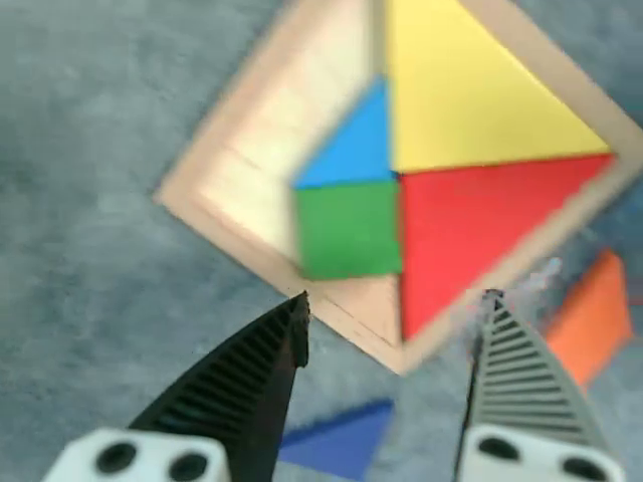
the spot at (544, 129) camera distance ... 14.3cm
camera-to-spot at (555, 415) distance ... 8.0cm
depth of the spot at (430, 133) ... 14.5cm
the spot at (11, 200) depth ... 17.6cm
